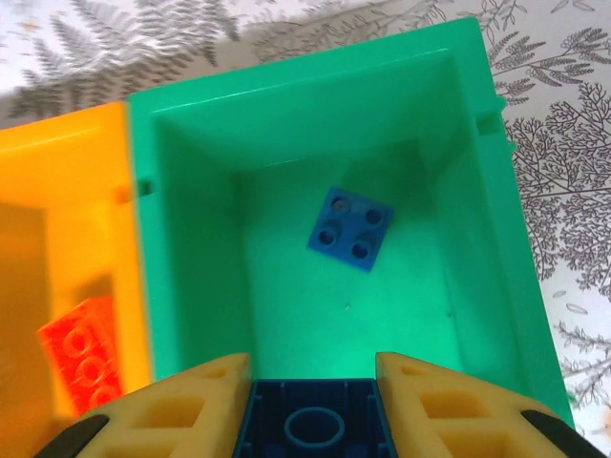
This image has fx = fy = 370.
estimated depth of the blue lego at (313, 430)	8.1 cm.
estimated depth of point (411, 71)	12.1 cm.
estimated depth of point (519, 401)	6.6 cm.
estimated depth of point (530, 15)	18.7 cm.
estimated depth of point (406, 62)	11.6 cm.
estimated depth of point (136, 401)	6.8 cm.
